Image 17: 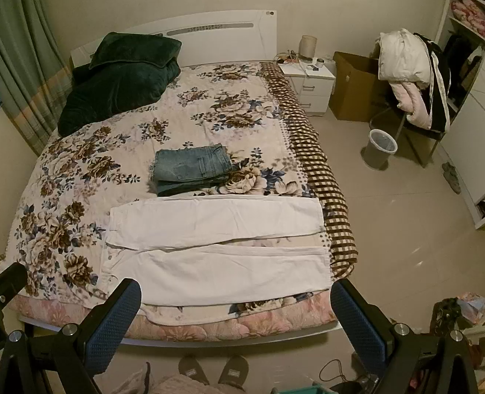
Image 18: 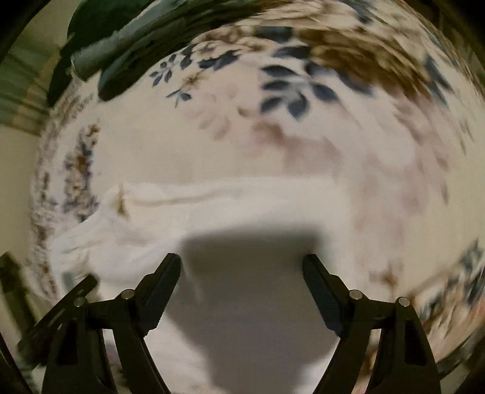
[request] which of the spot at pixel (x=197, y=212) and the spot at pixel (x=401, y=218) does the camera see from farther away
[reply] The spot at pixel (x=197, y=212).
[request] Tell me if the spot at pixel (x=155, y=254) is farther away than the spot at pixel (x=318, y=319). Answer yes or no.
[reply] Yes.
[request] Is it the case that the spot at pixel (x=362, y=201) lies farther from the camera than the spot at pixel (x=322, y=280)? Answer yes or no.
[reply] Yes.
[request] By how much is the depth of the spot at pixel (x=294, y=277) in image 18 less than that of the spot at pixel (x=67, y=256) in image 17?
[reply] 37.2 centimetres.
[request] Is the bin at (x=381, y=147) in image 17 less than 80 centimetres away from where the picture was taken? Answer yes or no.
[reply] No.
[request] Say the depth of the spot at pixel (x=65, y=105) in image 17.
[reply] 80.5 centimetres.
